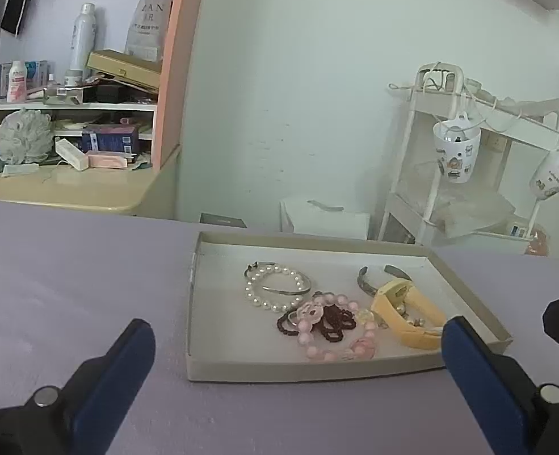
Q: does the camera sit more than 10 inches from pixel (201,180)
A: Yes
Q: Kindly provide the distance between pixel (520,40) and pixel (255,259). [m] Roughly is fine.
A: 1.10 meters
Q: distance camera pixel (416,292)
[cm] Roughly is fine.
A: 32 centimeters
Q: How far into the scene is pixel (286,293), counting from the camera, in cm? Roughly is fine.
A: 33 centimeters
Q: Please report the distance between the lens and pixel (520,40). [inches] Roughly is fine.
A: 32 inches
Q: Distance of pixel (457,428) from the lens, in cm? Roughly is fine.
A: 20 centimeters
